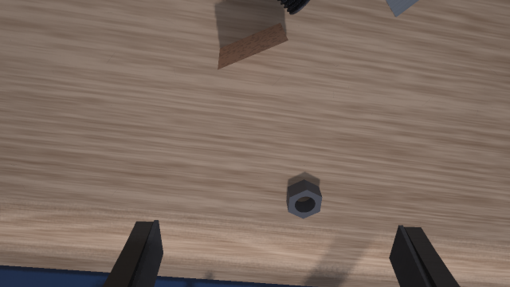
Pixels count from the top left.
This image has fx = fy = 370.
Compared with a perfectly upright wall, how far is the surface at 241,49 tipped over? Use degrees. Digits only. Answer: 0
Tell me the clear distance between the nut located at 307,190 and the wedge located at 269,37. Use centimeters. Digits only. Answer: 16.5
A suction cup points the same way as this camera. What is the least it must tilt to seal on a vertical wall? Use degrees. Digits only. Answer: 59
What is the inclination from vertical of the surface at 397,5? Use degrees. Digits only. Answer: 90
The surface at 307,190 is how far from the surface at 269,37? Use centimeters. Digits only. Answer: 18.7
